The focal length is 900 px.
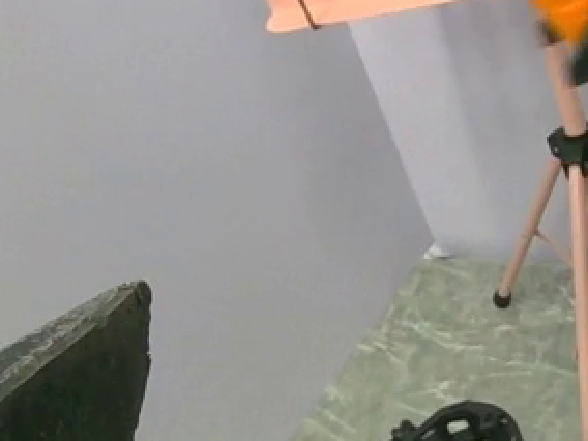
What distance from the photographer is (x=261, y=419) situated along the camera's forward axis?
949 millimetres

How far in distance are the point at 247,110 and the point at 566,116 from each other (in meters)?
0.35

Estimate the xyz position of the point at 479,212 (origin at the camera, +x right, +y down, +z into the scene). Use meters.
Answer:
(0.234, -0.010, 1.102)

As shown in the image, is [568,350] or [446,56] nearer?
[568,350]

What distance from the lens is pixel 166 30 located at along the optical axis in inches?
33.51

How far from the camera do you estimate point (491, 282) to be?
1.05 meters

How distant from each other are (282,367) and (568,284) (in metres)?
0.33

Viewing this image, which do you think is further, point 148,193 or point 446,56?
point 446,56

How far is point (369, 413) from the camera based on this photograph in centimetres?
95.7

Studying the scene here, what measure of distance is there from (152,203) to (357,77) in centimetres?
33.3

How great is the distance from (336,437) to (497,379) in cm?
18.1

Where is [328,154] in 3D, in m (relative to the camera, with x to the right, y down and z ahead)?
(0.042, -0.075, 1.020)

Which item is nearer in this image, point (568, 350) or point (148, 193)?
point (148, 193)

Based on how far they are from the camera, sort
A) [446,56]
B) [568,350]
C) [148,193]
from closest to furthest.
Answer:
[148,193]
[568,350]
[446,56]

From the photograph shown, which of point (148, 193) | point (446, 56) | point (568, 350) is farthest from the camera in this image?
point (446, 56)

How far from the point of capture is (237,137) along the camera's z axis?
91.7 cm

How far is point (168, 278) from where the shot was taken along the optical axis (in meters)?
0.86

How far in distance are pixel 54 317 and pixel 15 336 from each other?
0.119 feet

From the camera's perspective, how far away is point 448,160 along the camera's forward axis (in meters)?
1.08

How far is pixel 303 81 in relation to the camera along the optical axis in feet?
3.24

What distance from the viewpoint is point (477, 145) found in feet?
3.42

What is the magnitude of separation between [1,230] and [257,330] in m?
0.30

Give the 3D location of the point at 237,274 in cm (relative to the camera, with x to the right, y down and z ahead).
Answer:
(-5.4, 5.4, 92.0)
